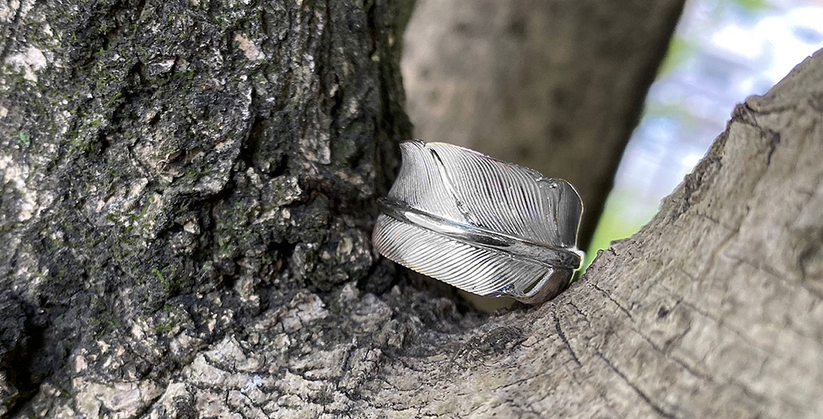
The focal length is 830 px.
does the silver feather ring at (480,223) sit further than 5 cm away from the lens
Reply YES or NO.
YES

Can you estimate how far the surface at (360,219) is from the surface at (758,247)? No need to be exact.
About 5 cm

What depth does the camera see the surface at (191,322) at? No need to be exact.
About 8 cm

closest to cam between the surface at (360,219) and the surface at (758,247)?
The surface at (758,247)

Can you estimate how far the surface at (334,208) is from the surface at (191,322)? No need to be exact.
About 2 cm

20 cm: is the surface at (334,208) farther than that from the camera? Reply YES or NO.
NO

